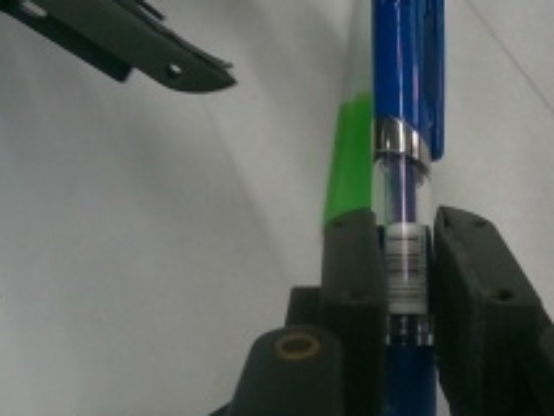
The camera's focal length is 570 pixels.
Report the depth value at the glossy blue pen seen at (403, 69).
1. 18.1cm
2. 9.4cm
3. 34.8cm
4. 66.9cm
2. 9.4cm

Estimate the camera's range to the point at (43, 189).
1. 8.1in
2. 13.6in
1. 8.1in

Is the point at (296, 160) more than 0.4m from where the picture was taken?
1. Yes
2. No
2. No

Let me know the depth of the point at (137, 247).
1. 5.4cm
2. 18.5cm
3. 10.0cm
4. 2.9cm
2. 18.5cm

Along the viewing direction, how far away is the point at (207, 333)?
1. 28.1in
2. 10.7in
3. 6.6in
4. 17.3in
3. 6.6in

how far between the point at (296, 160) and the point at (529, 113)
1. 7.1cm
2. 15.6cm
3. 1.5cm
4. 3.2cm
1. 7.1cm

